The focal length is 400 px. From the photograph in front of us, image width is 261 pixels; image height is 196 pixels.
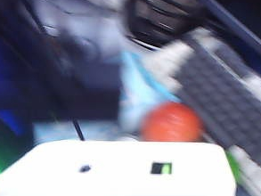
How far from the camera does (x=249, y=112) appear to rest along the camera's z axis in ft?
1.783

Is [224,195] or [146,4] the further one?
[146,4]

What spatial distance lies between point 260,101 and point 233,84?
0.045 meters

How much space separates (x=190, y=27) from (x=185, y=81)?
0.114 meters

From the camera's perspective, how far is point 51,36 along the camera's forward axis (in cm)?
24.6

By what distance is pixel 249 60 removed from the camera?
2.011 feet

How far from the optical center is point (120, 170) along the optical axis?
0.083 metres

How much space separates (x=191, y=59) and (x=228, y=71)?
5.7 cm

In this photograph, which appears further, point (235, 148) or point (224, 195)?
point (235, 148)

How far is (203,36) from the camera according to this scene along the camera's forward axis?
0.631 metres

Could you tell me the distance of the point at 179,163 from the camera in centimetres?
8.5

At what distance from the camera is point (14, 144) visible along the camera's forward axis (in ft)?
0.869

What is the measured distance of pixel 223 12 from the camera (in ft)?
1.543

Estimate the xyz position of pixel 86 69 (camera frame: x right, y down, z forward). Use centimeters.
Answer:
(-2.6, -1.8, 24.9)

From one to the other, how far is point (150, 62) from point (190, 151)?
1.674 feet

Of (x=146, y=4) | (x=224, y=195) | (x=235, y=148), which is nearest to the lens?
(x=224, y=195)

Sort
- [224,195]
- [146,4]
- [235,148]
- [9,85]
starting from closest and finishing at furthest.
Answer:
[224,195]
[9,85]
[235,148]
[146,4]

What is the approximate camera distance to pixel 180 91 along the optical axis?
1.858 feet

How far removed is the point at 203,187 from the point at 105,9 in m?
0.655

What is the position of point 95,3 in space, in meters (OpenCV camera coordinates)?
(-0.057, -0.157, 0.679)

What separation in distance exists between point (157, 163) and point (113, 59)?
175mm

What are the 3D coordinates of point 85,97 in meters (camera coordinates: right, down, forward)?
(-0.027, 0.000, 0.252)

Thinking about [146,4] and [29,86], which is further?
[146,4]
